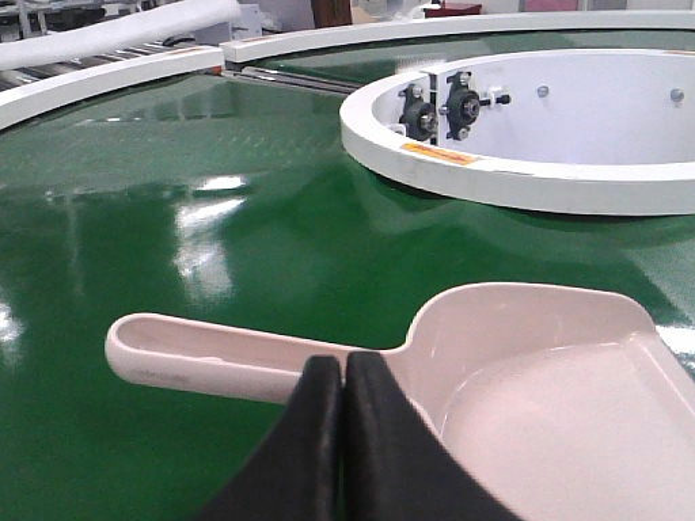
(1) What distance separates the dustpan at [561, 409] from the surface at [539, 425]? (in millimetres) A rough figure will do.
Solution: 18
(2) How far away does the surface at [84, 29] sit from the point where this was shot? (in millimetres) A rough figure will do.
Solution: 1681
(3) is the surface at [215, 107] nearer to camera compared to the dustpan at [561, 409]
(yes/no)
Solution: No
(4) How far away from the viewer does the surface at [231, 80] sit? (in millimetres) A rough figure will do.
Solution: 1205
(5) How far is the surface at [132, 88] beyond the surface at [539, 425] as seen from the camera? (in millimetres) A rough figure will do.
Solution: 824
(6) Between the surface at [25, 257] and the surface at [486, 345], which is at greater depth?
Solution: surface at [25, 257]
